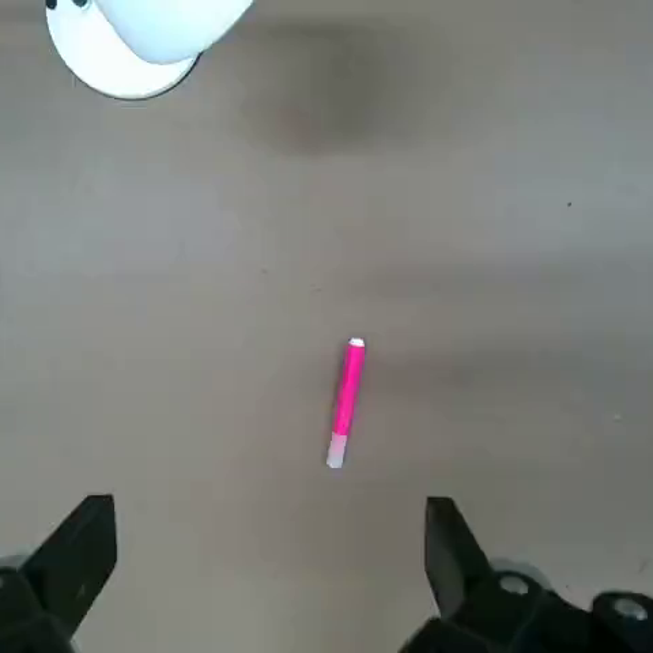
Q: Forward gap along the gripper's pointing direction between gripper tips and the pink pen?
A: About 36.1 centimeters
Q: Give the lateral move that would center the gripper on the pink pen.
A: Right: 4.3 centimeters
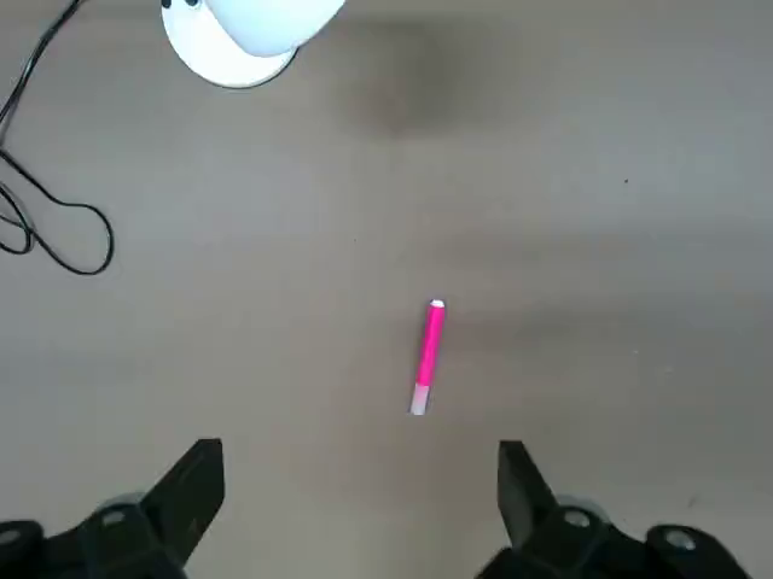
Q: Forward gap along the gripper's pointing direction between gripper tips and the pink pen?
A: About 36.1 centimeters
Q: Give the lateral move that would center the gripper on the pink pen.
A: Right: 4.5 centimeters
